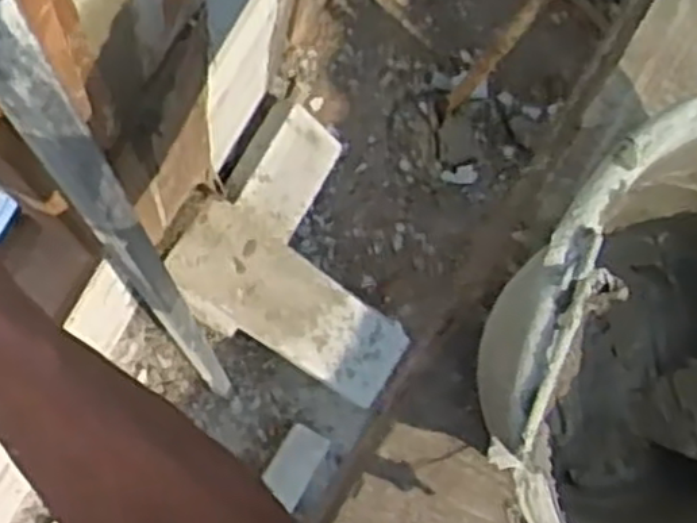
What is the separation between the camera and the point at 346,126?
2.765 metres

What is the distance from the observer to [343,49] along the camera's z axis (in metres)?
2.723

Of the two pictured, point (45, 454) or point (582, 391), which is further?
point (582, 391)

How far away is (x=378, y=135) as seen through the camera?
8.965 feet

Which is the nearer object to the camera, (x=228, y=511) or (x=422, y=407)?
(x=228, y=511)

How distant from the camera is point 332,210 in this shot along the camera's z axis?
8.743ft

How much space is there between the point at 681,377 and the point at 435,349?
0.167 m

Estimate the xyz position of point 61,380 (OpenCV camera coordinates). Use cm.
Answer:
(-11.1, 4.6, 35.1)

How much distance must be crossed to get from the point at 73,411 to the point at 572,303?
0.233 m

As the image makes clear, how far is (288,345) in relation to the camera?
213.1 cm

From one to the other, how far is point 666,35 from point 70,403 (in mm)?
531

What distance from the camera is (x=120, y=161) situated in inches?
50.41

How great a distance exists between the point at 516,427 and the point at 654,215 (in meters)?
0.228

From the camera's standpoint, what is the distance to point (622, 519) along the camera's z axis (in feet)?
1.991

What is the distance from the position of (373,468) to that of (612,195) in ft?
0.896

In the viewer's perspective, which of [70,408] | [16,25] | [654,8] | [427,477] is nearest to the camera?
[70,408]

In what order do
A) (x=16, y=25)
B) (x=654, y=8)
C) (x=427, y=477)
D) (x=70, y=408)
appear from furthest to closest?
(x=654, y=8) → (x=427, y=477) → (x=16, y=25) → (x=70, y=408)

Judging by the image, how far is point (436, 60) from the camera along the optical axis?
2.813 m

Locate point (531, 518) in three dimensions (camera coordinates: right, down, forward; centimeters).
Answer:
(8.6, 12.2, 43.4)

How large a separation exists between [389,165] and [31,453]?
2.395m

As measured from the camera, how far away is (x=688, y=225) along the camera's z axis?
633mm

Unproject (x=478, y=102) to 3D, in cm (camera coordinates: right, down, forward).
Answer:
(37.1, -45.1, 273.3)

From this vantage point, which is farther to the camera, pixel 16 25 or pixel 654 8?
pixel 654 8
